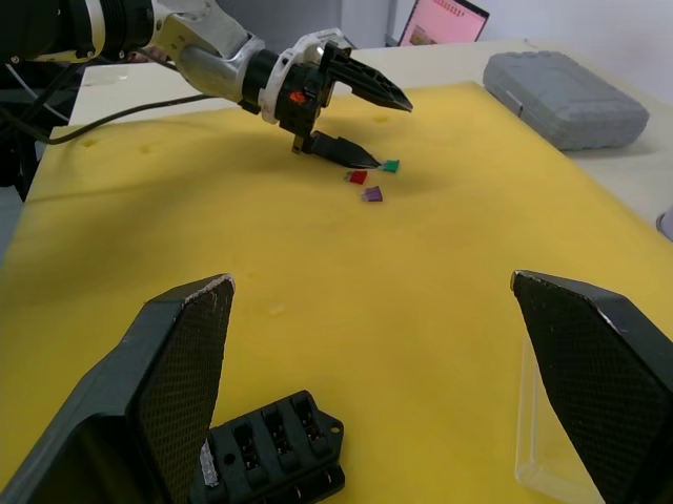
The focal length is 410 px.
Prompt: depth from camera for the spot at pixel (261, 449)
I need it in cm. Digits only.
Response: 18.9

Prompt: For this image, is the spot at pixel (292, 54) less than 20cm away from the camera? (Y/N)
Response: N

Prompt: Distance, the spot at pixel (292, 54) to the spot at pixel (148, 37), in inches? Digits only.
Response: 4.7

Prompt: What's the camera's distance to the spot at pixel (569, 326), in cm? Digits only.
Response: 8.0

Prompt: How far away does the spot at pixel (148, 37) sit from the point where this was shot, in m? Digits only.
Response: 0.340

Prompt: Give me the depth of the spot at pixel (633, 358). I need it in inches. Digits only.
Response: 2.5

